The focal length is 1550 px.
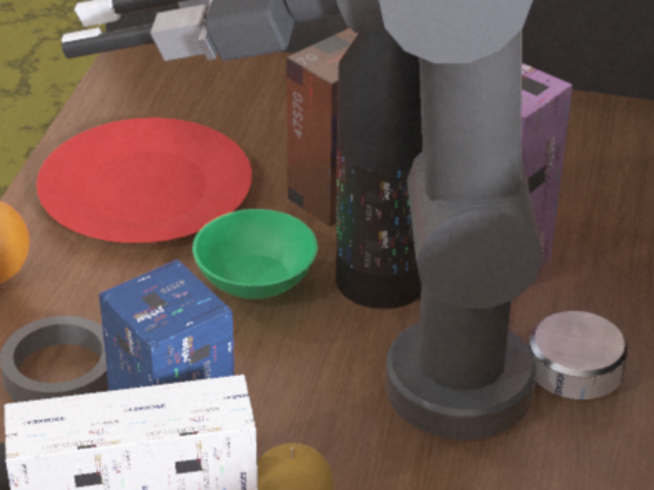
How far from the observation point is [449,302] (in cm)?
120.5

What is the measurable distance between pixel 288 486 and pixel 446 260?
0.210 metres

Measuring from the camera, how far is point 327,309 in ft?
4.660

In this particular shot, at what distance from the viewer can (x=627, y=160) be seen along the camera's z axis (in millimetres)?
1612

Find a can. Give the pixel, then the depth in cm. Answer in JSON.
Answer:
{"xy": [578, 355], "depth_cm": 132.0}

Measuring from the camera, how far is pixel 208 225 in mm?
1455

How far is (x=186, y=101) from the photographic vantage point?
5.556 ft

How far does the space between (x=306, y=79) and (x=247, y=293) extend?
0.210 m

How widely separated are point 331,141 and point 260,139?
19.7cm

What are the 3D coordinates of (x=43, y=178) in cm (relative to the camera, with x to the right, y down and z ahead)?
(-28.4, -6.7, 155.3)

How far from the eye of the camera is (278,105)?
1689 millimetres

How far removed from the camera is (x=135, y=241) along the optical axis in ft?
4.830

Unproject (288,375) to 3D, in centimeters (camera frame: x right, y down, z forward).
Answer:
(-3.4, 11.4, 135.0)

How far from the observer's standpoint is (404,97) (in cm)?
127.9
